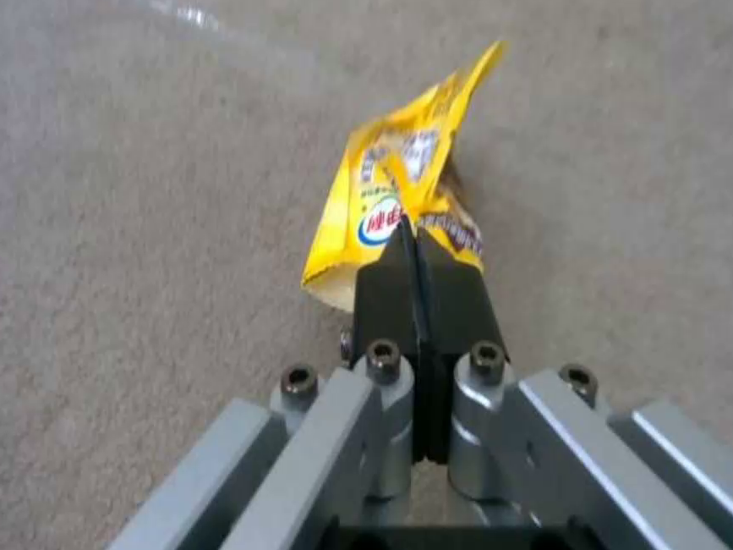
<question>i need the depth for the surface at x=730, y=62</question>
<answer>346 mm.</answer>
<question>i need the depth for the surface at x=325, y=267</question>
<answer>175 mm.</answer>
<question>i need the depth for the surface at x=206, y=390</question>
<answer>202 mm.</answer>
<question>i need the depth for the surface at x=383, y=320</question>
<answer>111 mm.</answer>
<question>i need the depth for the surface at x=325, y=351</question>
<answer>215 mm.</answer>
